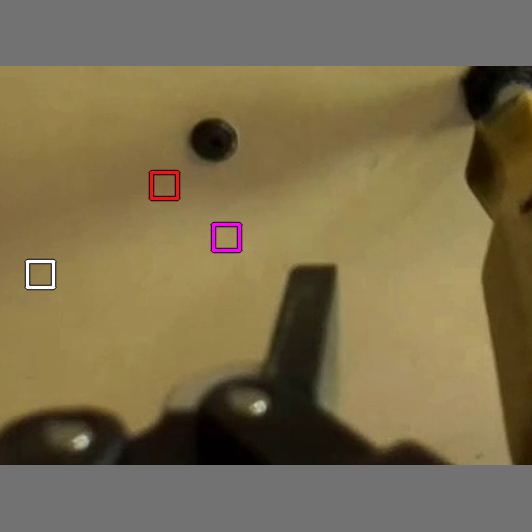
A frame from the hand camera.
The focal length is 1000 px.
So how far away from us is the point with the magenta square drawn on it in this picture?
31.1 cm

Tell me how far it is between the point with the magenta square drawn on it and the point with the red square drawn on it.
2.4 cm

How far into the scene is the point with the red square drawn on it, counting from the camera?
30.5 cm

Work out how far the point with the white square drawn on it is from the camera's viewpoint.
32.3 cm

